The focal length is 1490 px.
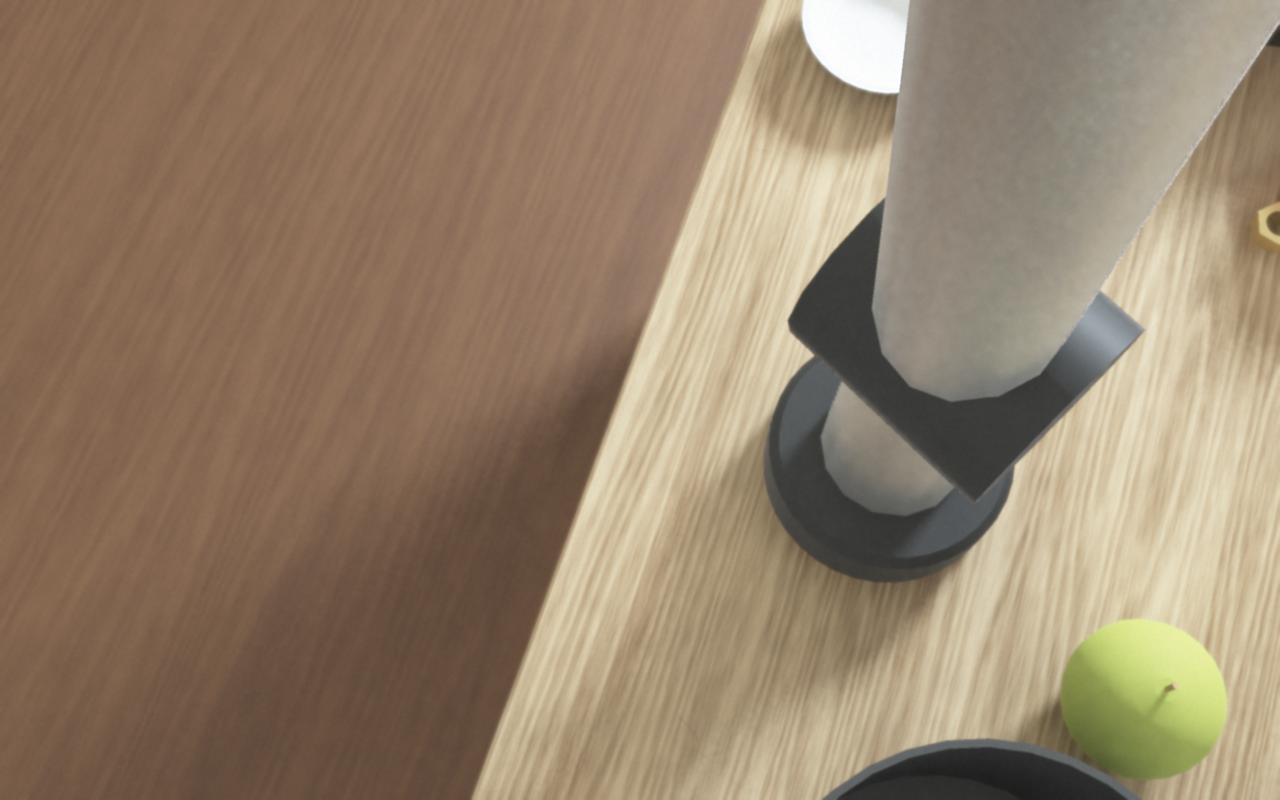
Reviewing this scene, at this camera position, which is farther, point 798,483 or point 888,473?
point 798,483

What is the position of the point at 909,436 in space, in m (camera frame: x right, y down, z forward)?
(0.088, 0.012, 0.485)

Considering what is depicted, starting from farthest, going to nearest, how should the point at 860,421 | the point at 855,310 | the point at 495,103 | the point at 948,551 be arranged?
1. the point at 495,103
2. the point at 948,551
3. the point at 860,421
4. the point at 855,310

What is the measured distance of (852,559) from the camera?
0.608 m

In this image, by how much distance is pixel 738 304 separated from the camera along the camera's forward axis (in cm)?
67.8

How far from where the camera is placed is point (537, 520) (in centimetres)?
147.8

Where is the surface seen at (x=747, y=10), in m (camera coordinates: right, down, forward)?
(0.121, -0.437, 1.668)

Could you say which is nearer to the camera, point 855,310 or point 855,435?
point 855,310

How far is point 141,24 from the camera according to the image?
1.654 meters

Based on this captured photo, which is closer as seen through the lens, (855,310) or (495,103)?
(855,310)

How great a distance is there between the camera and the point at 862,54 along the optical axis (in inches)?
28.17

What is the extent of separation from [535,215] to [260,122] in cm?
32.1

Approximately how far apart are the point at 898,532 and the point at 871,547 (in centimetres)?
1.3

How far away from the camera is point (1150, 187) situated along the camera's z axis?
281 mm

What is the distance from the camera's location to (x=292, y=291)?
1.554 metres

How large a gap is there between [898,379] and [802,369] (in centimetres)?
16.3

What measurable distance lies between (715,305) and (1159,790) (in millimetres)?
279

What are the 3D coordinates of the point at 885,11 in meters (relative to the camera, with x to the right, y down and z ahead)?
(0.119, -0.189, 0.723)

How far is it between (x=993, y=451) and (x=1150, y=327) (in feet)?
0.831

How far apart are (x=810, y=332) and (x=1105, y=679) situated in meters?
0.198

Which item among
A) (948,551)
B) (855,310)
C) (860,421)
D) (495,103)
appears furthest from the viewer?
(495,103)

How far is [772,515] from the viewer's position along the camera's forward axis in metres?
0.646

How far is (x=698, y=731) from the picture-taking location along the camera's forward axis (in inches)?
24.26
